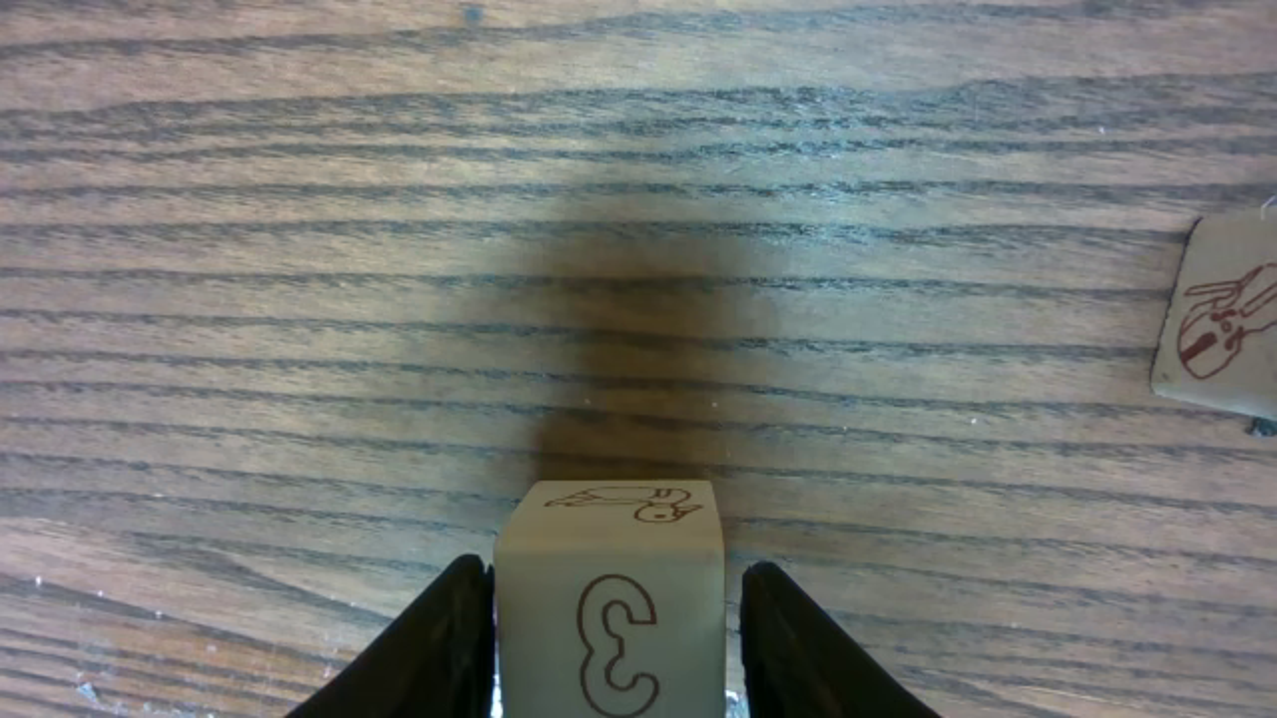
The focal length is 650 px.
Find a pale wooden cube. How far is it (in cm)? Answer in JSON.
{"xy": [609, 609], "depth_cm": 8.0}
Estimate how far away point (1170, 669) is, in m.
0.111
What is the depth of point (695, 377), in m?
0.112
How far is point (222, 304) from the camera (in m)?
0.115
